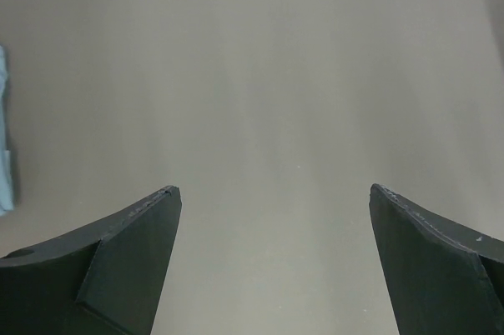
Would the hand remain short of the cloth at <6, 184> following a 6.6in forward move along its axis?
Nope.
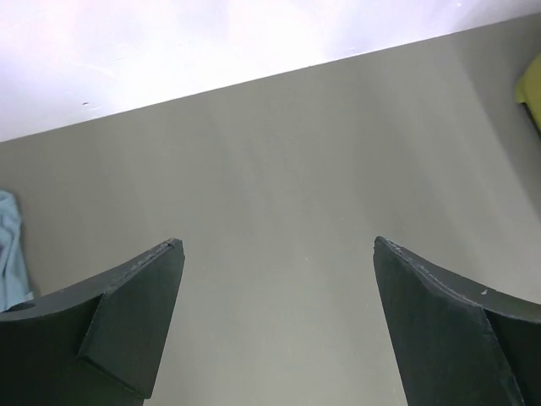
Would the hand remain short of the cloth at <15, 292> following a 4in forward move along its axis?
Nope.
